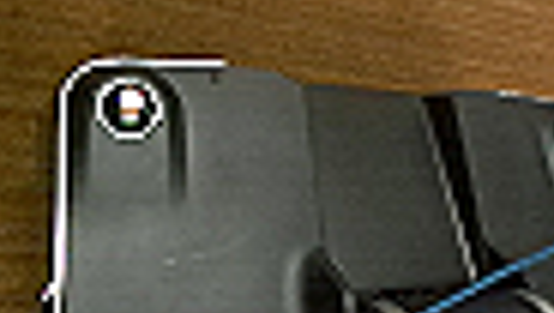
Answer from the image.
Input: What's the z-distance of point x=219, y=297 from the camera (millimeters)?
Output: 458 mm
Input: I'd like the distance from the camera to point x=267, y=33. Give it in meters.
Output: 0.875 m
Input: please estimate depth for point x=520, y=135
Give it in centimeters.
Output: 64.4 cm
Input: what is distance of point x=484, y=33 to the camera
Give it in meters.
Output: 1.004 m
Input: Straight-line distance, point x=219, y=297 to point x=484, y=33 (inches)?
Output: 30.7 in
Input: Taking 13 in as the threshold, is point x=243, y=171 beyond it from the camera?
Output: yes
